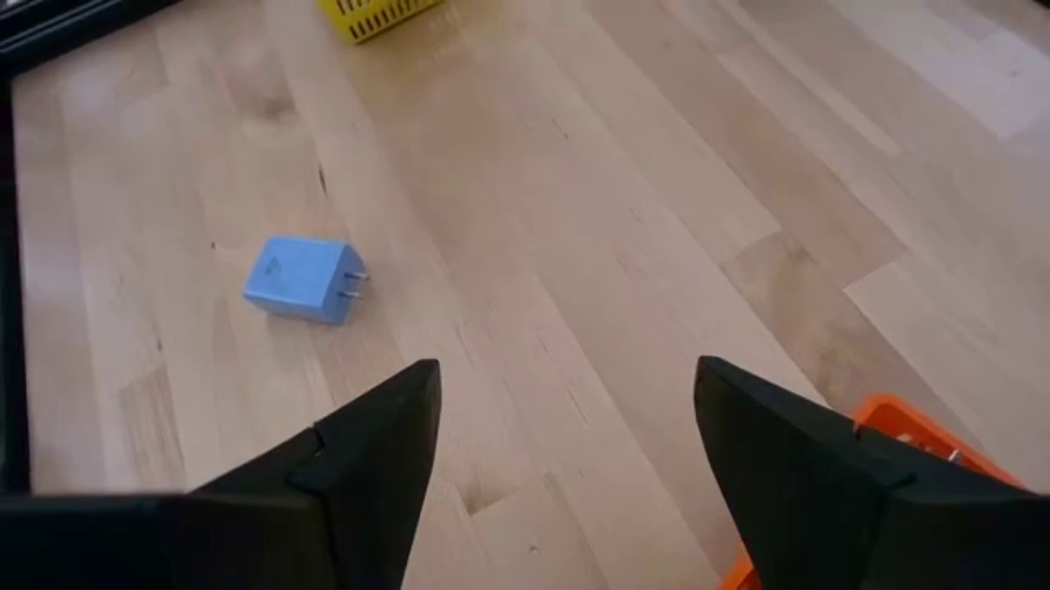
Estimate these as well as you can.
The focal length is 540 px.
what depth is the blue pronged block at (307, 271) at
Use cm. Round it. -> 32 centimetres
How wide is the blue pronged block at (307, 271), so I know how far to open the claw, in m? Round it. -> 0.06 metres
